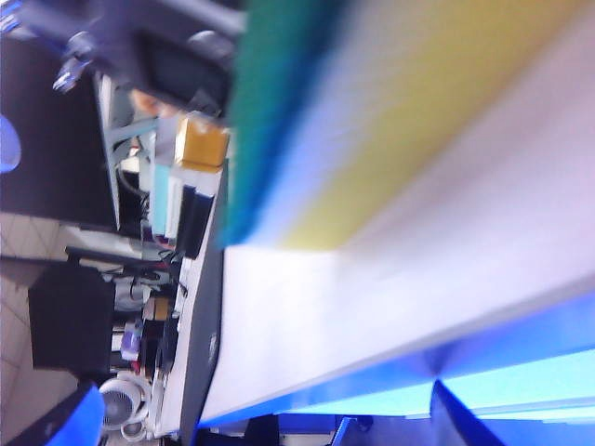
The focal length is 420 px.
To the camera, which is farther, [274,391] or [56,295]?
[56,295]

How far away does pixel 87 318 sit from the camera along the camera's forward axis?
153.3cm

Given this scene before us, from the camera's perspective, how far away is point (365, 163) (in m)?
0.073

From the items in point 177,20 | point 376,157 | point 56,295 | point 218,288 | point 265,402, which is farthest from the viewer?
point 56,295

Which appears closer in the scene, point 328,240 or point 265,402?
point 328,240

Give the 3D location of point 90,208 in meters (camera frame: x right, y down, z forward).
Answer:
(-0.429, -0.026, 0.859)

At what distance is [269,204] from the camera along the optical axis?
0.086 m

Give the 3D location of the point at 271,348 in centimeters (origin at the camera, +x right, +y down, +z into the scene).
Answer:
(-1.2, 5.1, 16.8)

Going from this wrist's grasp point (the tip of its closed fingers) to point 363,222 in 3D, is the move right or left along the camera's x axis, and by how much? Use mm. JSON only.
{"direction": "right", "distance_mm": 23}

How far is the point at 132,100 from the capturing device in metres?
0.758

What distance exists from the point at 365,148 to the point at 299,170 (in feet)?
0.042

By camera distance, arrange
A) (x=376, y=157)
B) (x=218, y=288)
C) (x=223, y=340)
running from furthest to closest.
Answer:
(x=218, y=288) → (x=223, y=340) → (x=376, y=157)

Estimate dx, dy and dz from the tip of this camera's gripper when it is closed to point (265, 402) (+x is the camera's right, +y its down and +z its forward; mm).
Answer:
(-6, 36, 76)

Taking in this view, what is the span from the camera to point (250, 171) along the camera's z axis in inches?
3.00

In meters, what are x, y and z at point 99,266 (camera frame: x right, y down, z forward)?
(-0.628, 0.138, 1.316)

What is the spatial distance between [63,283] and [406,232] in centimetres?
148.7

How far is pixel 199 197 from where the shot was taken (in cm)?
65.8

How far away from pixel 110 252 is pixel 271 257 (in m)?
1.328

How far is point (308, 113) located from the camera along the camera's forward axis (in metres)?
0.061

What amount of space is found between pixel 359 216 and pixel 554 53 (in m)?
0.050

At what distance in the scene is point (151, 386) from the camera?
2010mm

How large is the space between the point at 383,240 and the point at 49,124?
722mm

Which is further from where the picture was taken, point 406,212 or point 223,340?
point 223,340

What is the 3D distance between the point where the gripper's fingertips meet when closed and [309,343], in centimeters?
3.3

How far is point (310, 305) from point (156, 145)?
1.844 ft

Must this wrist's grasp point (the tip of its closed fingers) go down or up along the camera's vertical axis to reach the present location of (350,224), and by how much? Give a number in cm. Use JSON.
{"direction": "up", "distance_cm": 3.7}

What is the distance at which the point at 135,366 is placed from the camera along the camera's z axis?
1.871 meters
